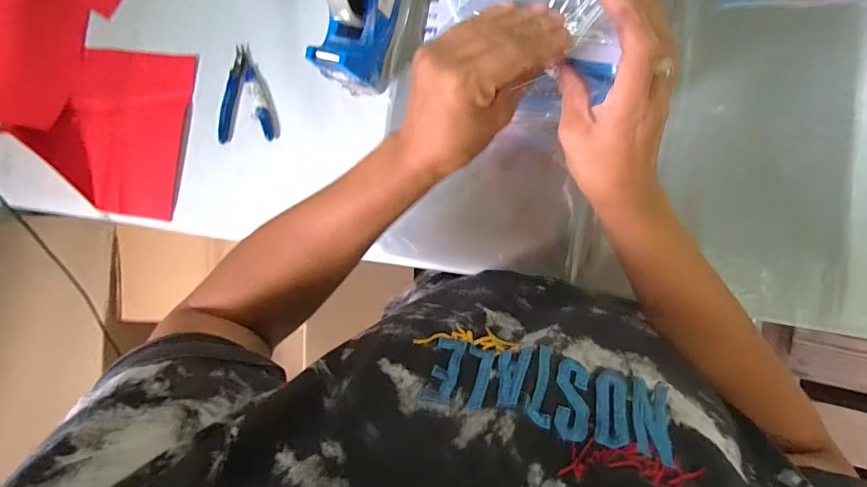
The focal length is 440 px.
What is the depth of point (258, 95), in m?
0.533
